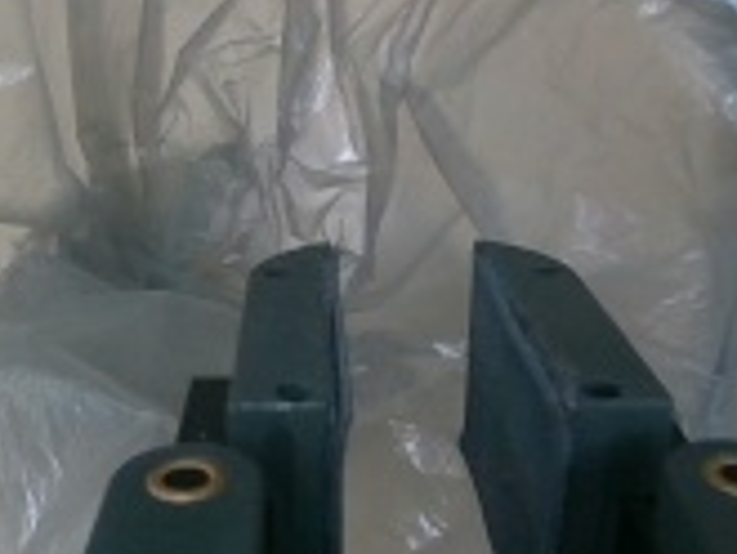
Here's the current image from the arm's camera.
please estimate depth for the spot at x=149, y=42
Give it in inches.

10.0 inches

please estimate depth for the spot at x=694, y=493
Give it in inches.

2.8 inches

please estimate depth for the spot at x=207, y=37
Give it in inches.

9.9 inches

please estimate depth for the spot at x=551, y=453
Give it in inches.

3.2 inches

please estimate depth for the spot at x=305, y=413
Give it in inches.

3.0 inches

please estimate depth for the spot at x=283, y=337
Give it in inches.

3.5 inches

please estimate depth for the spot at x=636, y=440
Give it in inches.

3.1 inches

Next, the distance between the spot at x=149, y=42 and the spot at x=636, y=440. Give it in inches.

8.2 inches

